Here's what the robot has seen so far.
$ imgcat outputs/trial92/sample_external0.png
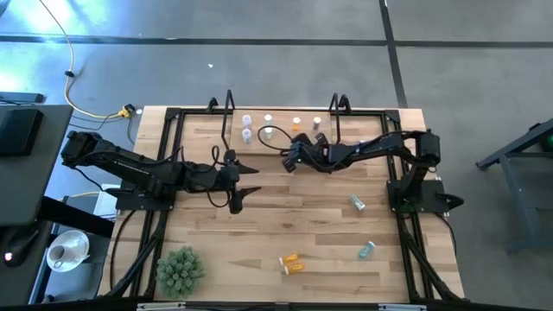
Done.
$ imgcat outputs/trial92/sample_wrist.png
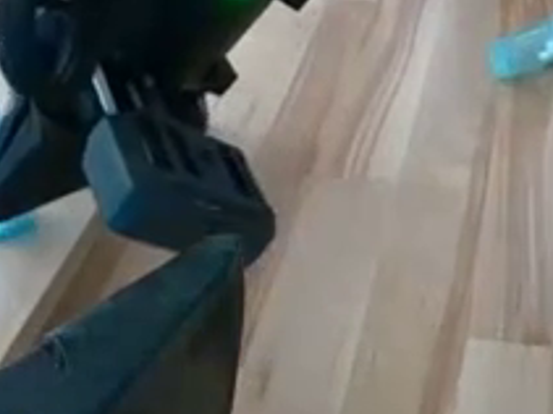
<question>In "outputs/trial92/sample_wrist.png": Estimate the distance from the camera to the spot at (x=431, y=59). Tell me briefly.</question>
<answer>Estimated at 493 mm.</answer>
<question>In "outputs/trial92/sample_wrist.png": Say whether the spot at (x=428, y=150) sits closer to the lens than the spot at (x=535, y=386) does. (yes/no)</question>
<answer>no</answer>
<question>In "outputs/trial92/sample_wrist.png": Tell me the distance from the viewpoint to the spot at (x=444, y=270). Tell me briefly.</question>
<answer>The depth is 376 mm.</answer>
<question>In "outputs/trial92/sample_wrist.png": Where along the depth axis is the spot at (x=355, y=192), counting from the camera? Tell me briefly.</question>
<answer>Approximately 419 mm.</answer>
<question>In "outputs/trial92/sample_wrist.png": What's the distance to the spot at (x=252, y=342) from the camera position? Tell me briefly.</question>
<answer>Close to 363 mm.</answer>
